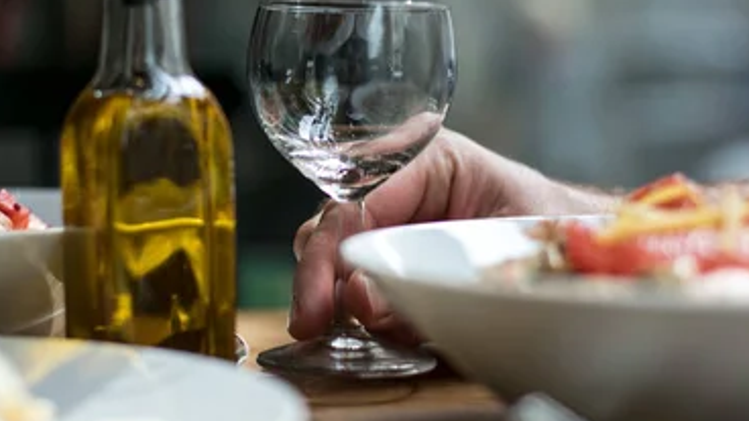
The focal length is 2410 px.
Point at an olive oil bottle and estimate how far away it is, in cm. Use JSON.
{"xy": [147, 157], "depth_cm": 93.9}
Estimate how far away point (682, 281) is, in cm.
80.0
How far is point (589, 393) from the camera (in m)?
0.806
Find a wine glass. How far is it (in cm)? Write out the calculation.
Pixel: (351, 133)
Opposite edges: (347, 377), (351, 3)
Span in pixels = √((351 − 347)² + (377 − 3)²) = 374 px
True span ≈ 15.6 cm
Depth = focal length × true span ÷ span in pixels = 2410 × 15.6 ÷ 374 = 100.5 cm
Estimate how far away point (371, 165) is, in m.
1.023
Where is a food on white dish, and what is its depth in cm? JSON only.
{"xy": [713, 245], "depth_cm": 82.1}
